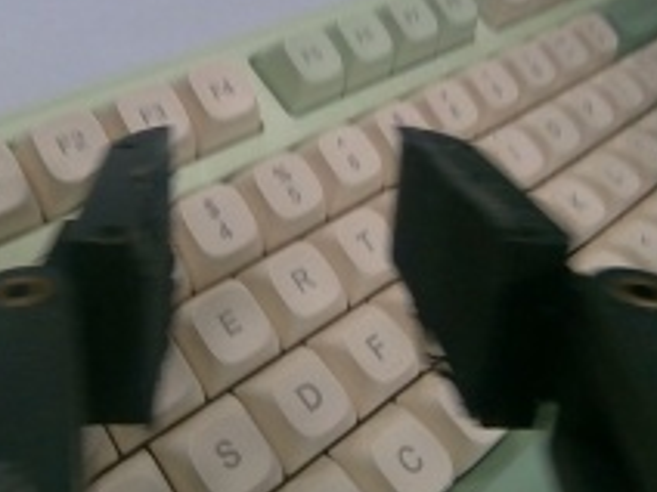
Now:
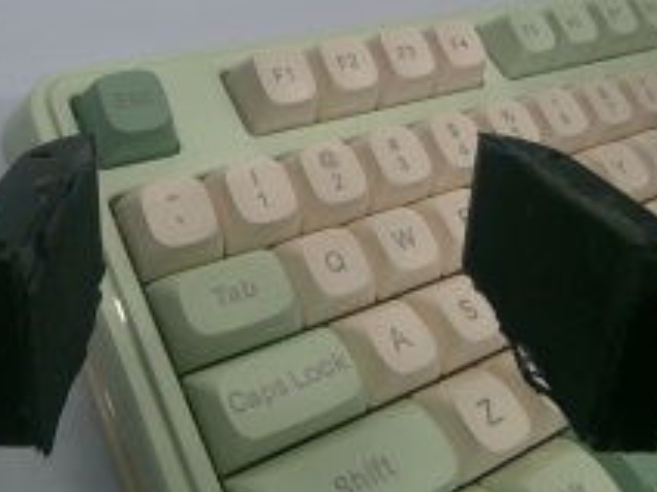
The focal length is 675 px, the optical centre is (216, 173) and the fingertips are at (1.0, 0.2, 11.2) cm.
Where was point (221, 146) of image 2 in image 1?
out of view
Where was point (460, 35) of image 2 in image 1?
[223, 77]
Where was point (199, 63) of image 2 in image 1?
out of view
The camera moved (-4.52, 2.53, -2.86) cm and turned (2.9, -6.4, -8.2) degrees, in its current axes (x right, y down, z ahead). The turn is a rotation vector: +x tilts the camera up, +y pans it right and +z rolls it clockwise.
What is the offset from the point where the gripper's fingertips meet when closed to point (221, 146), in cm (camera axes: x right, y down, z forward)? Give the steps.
Match in image 1: out of view, so can't triangulate
Estimated depth: about 15.3 cm
Right of the camera = (x - centre x) * depth / focal length = (221 - 216) * 15.3 / 675 = 0.1 cm
Down from the camera = (y - centre y) * depth / focal length = (146 - 173) * 15.3 / 675 = -0.6 cm
Offset = (right, down, depth) - fingertips = (0.1, -0.6, 15.3) - (1.0, 0.2, 11.2) = (-0.9, -0.8, 4.1) cm
Between the fingers? no
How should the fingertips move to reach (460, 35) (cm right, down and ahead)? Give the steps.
Match in image 1: (223, 77)
Lens distortion: small
Corrected for the turn = (223, 77) rotated by (-2.9, 6.4, 8.2) degrees = (310, 118)
Parallax in x = 310 - 460 = -150 px
Pixels from centre = 310 - 216 = 94 px
Depth = (focal length * move right - pixels from centre * move ahead) / parallax = (675 * (-4.52) - 94 * (-2.86)) / (-150) = (-3051 - (-268.84)) / (-150) = -2782.16 / (-150) = 18.5 cm
Right of the camera = (x - centre x) * depth / focal length = (460 - 216) * 18.5 / 675 = 6.7 cm
Down from the camera = (y - centre y) * depth / focal length = (35 - 173) * 18.5 / 675 = -3.8 cm
Offset = (right, down, depth) - fingertips = (6.7, -3.8, 18.5) - (1.0, 0.2, 11.2) = (5.7, -4.0, 7.3) cm
Between the fingers? no
